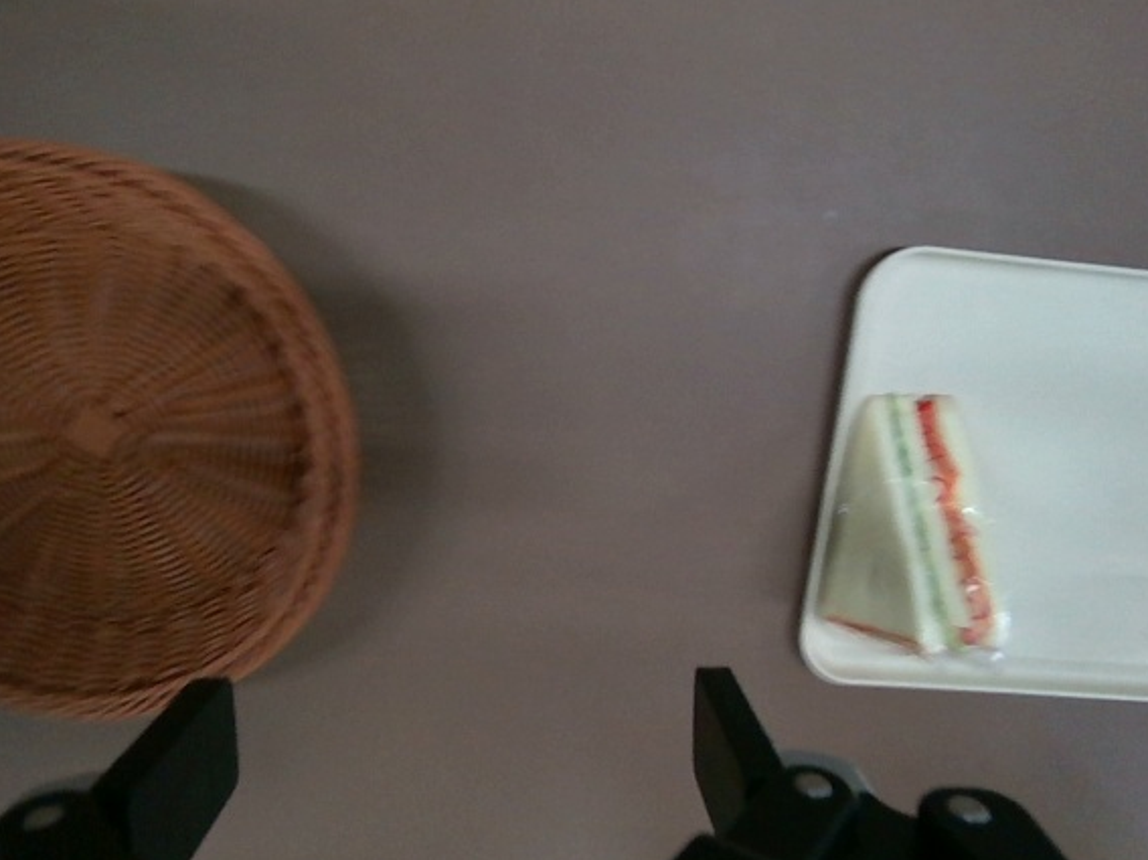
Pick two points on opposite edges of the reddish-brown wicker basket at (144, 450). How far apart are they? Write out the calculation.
Real size ~ 27.7 cm
Edges: (142, 166), (142, 711)
Size in pixels = 711 - 166 = 545 px
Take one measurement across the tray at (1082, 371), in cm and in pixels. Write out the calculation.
Real size ~ 26.5 cm
Edges: (1009, 690), (1034, 260)
Size in pixels = sqrt((1034 - 1009)**2 + (690 - 260)**2) = 431 px
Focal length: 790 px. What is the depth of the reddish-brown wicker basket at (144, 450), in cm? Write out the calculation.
Distance = focal length * real size / size in pixels = 790 * 27.7 / 545 = 40.2 cm
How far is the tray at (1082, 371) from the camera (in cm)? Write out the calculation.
Distance = focal length * real size / size in pixels = 790 * 26.5 / 431 = 48.6 cm
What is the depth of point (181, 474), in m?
0.425
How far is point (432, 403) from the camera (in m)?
0.439
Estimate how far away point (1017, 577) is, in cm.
47.6
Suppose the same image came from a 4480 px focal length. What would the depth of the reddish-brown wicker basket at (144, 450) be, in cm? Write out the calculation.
Distance = focal length * real size / size in pixels = 4480 * 27.7 / 545 = 227.7 cm
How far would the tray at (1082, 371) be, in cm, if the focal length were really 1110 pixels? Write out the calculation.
Distance = focal length * real size / size in pixels = 1110 * 26.5 / 431 = 68.2 cm
